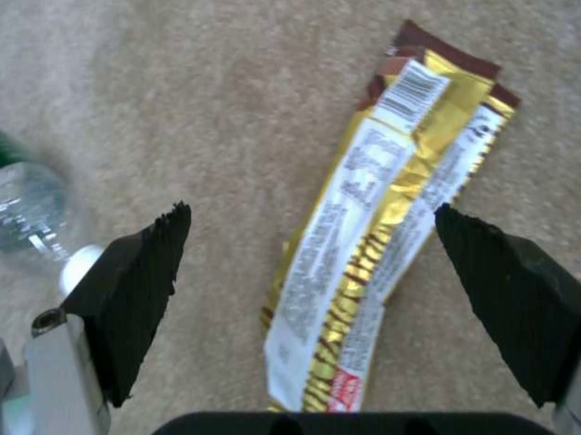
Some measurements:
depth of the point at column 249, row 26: 24 centimeters
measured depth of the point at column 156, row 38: 26 centimeters
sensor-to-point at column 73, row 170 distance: 27 centimeters
